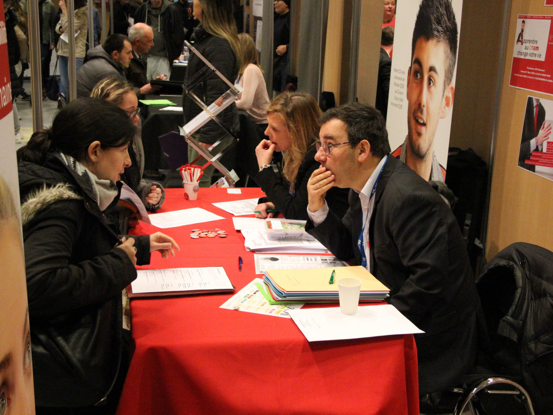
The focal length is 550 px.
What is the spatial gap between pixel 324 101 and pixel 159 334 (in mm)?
4360

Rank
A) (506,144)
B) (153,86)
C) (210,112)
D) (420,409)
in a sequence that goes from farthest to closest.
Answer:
(153,86) > (210,112) > (506,144) > (420,409)

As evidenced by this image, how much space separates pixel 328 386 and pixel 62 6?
391cm

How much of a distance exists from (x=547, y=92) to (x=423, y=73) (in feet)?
3.06

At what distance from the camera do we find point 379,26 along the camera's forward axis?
190 inches

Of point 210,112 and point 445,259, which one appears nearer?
point 445,259

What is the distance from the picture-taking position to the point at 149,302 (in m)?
1.62

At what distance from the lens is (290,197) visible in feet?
8.36

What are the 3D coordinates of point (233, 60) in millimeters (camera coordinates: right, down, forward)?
(-334, -1128, 4216)

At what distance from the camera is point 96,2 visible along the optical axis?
744 cm

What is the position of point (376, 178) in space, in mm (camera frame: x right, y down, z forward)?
(355, -102, 1947)

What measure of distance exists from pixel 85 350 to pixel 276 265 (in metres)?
0.76

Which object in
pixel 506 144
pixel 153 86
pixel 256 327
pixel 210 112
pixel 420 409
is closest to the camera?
pixel 256 327

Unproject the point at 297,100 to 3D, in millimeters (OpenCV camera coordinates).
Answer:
(103, -531, 2731)

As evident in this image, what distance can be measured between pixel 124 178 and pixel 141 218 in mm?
365

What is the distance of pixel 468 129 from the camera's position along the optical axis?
3429mm

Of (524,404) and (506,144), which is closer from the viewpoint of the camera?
(524,404)

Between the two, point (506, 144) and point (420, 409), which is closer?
point (420, 409)

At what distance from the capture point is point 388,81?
4.73 m

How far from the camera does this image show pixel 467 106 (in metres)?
3.40

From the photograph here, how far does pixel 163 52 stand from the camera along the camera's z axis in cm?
743

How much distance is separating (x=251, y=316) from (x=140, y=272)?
0.49 metres

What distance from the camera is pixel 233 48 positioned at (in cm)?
423
